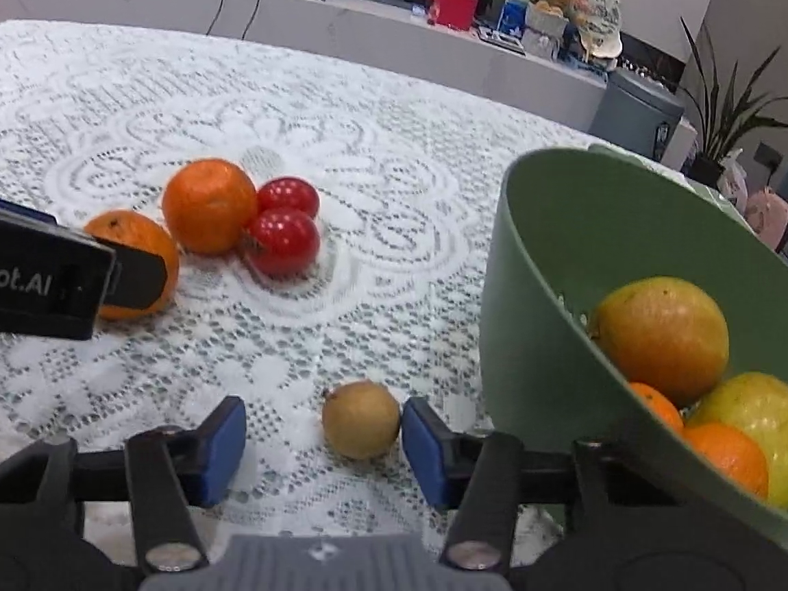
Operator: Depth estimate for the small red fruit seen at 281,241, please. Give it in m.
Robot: Looks like 0.216 m.
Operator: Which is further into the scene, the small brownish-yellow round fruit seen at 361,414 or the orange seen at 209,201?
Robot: The orange is the farther one.
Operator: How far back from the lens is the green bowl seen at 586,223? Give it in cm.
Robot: Depth: 22.3 cm.
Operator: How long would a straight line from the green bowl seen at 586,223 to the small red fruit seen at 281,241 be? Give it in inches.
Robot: Best guess: 5.7 in.
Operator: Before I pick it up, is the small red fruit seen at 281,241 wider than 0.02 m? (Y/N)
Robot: Y
